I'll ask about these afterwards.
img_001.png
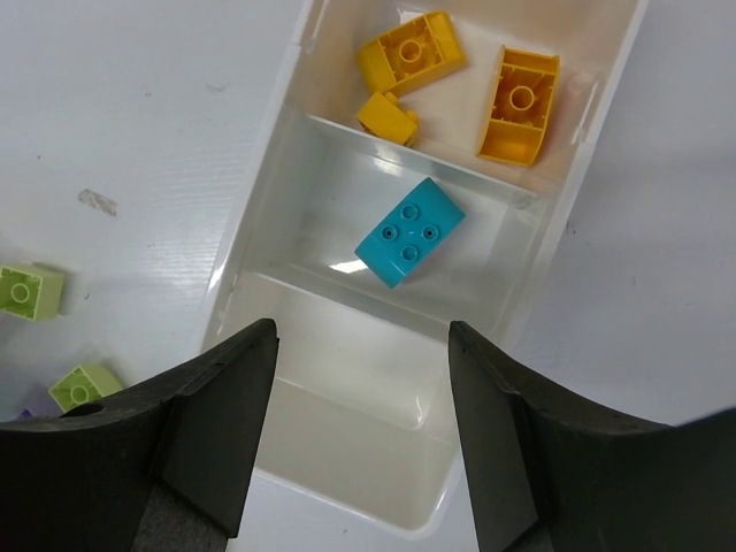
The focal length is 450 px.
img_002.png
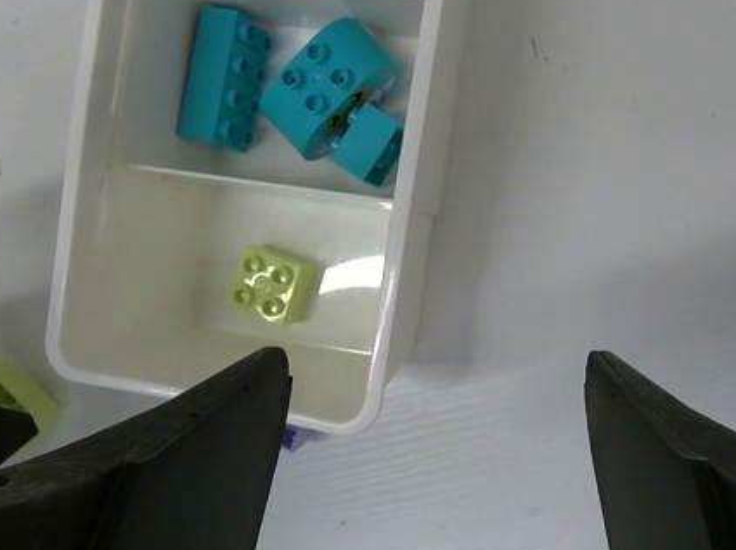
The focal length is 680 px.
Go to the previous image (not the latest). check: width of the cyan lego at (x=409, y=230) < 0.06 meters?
Yes
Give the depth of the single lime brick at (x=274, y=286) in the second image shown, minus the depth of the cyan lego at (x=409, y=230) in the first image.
0.085 meters
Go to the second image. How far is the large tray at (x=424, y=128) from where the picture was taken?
0.254 meters
